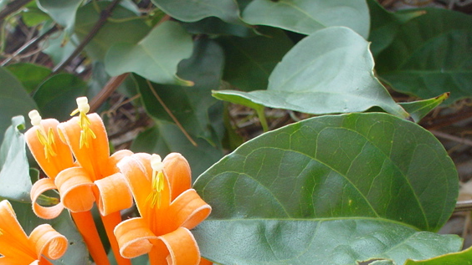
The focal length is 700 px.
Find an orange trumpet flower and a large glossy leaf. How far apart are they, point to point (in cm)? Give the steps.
Orange trumpet flower: pixel (85, 195), depth ≈ 19.2 cm
Large glossy leaf: pixel (331, 201), depth ≈ 19.4 cm
Difference in the image plane ≈ 6.8 cm
Depth difference = 19.4 - 19.2 = 0.2 cm
Straight-line distance = sqrt(difference in the image plane^2 + depth difference^2) = sqrt(6.8^2 + 0.2^2) = 6.8 cm
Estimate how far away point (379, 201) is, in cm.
19.6
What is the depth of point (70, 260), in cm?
20.3
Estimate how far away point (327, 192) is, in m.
0.194
